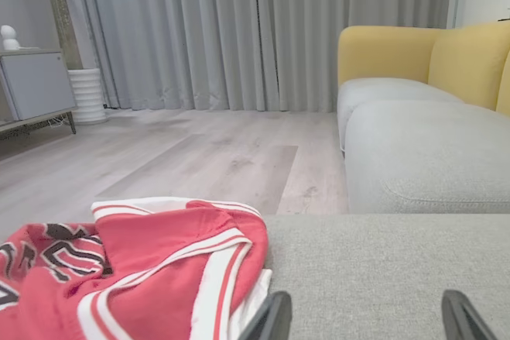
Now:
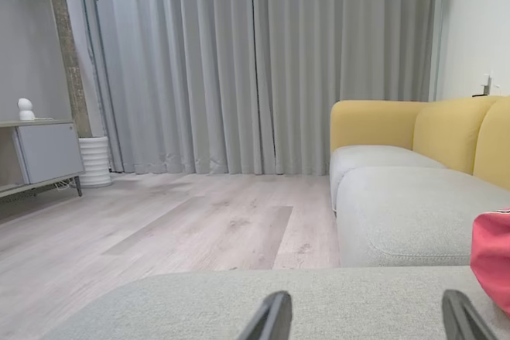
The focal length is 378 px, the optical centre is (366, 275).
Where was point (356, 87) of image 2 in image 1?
[366, 12]
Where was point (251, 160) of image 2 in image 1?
[254, 95]
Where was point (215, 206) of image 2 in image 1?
[216, 145]
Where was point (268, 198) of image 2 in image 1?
[272, 137]
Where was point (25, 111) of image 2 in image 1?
[9, 39]
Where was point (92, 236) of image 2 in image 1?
[87, 177]
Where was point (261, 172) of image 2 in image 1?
[264, 108]
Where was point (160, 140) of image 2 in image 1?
[156, 72]
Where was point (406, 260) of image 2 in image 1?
[427, 206]
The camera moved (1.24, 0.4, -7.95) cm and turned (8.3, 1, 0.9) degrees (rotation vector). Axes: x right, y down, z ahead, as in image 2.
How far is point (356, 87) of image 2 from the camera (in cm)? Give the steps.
In image 1: (366, 12)
Lens distortion: small
With the camera's turn undone = (366, 12) rotated by (-8.3, -1, -0.9) degrees = (356, 86)
Parallax in y = 86 − 87 = -1 px, too small to triangulate
Depth by eye ≈ 356.0 cm
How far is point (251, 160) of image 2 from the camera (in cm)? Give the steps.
In image 1: (254, 95)
Lens distortion: small
With the camera's turn undone = (254, 95) rotated by (-8.3, -1, -0.9) degrees = (251, 159)
Parallax in y = 159 − 160 = -1 px, too small to triangulate
Depth by eye ≈ 369.5 cm
